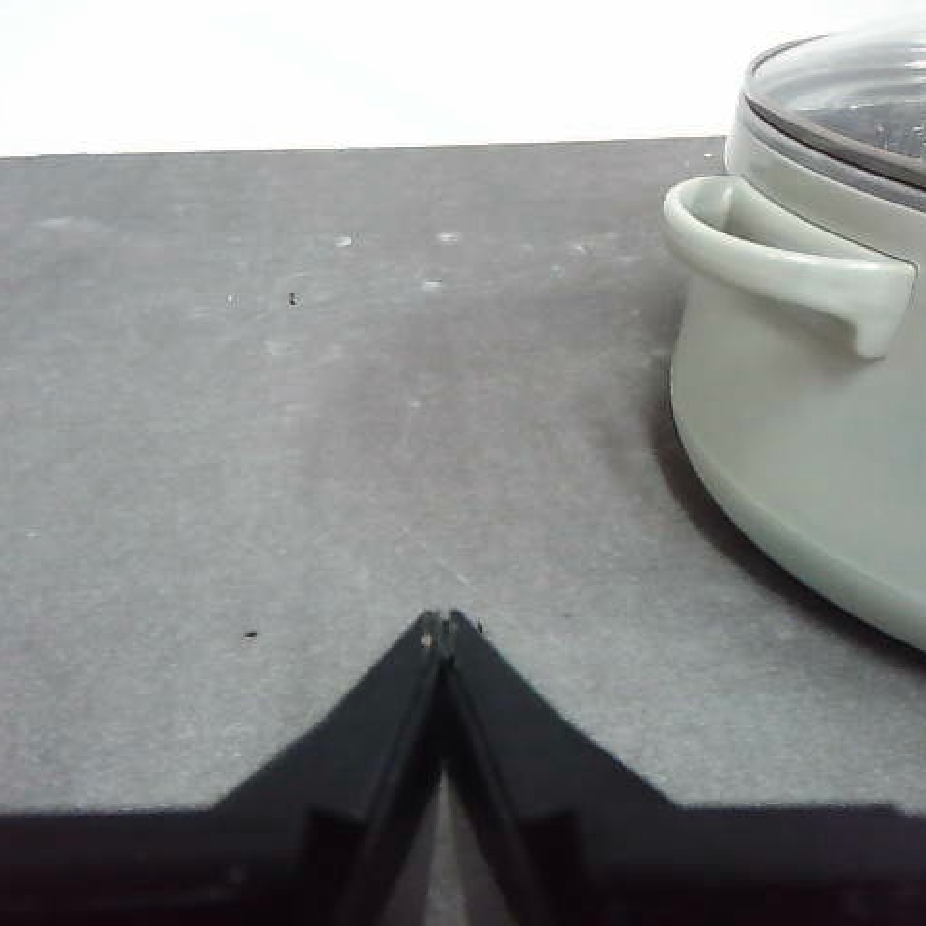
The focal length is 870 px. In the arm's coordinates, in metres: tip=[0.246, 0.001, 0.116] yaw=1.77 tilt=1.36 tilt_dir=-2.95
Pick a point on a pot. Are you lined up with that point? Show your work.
Pot: pixel (890, 444)
Spot straight below the gripper: below the image
Error right in the image ~ 0.114 m
Error up in the image ~ 0.105 m
Image right, in the arm's axes = (cos(yaw), sin(yaw)) = (cos(1.77), sin(1.77)) = (-0.198, 0.980)
Image up, in the arm's axes = (-sin(yaw), cos(yaw)) = (-0.980, -0.198)
Move = error right * image right + error up * image up = 0.114 * (-0.198, 0.980) + 0.105 * (-0.980, -0.198) = (-0.125, 0.091) m
New position = tip + move = (0.246, 0.001) + (-0.125, 0.091) = (0.121, 0.092) m
Distance to move = sqrt((-0.125)**2 + 0.091**2) = 0.155 m
Lined up (within 0.02 m)? 0.155 >= 0.02, so no
